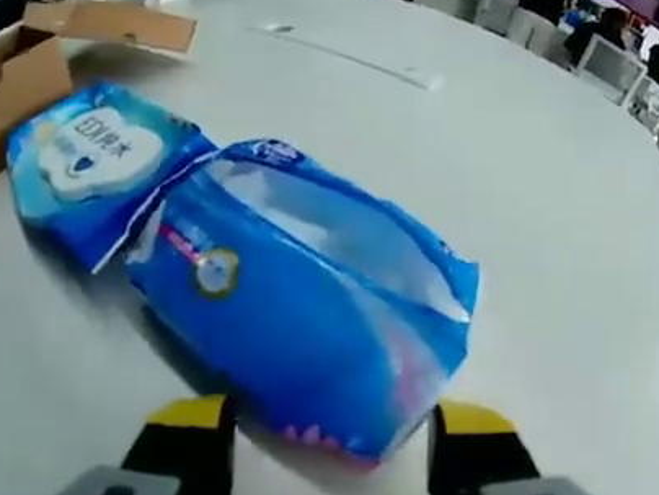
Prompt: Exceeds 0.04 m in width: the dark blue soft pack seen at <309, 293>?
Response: Yep.

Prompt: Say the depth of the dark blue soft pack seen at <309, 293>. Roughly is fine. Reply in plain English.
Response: I'd say 0.10 m.

